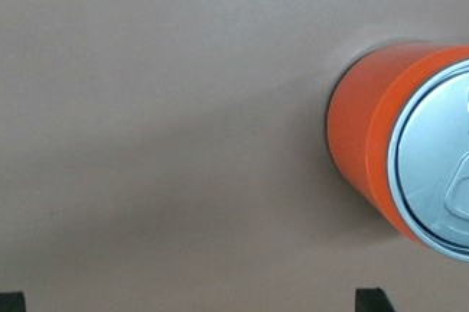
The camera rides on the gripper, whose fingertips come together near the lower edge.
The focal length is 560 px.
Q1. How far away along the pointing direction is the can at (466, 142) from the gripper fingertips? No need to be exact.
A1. 271 millimeters

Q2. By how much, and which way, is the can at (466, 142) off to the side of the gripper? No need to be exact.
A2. right 200 millimeters

